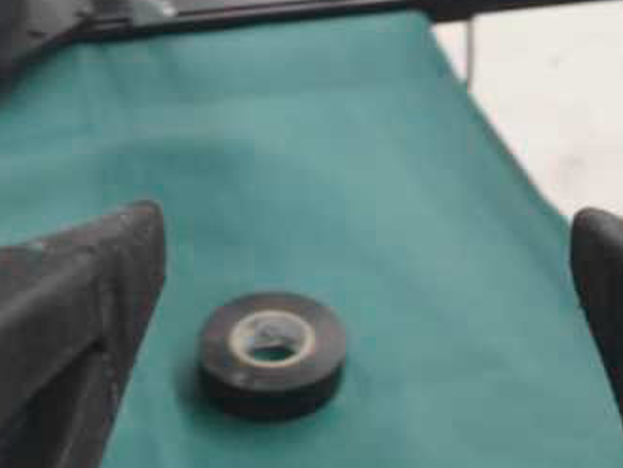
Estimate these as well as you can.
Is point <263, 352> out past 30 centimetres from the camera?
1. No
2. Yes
2. Yes
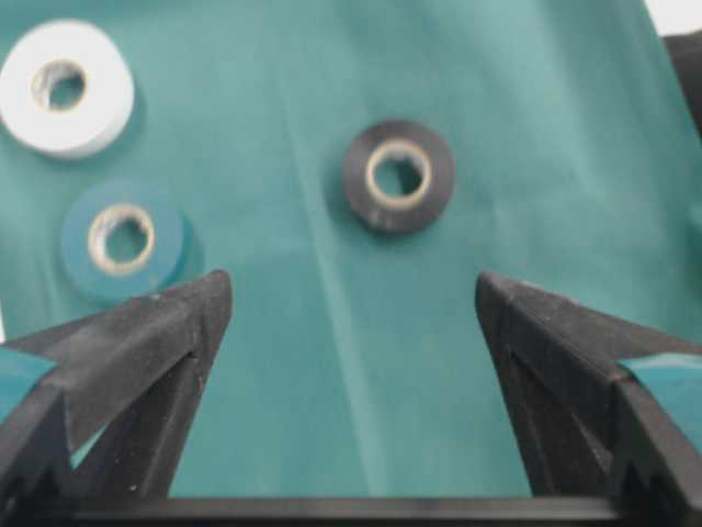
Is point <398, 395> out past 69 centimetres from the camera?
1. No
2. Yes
1. No
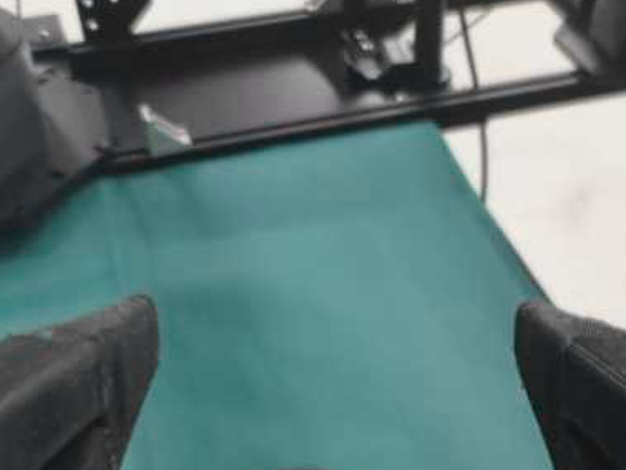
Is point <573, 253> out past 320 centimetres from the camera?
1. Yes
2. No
2. No
